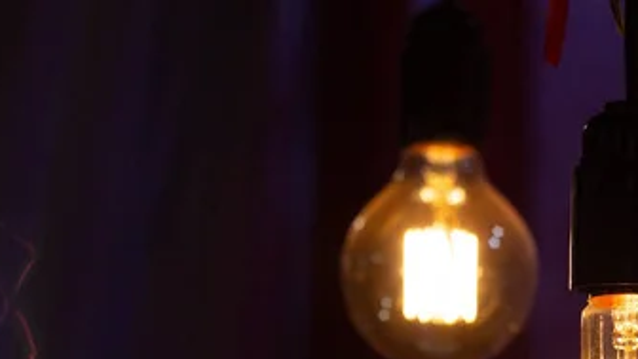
point column 308, row 4 or the black bulb holder at column 633, row 204 nearer camera = black bulb holder at column 633, row 204
the black bulb holder at column 633, row 204–point column 420, row 247 distance (millimetres) = 67
point column 278, row 4 or point column 420, row 247 in front = point column 420, row 247
point column 255, row 84 camera depth (millimetres) = 701
real distance point column 255, row 84 to point column 278, row 4 (millimetres) = 37
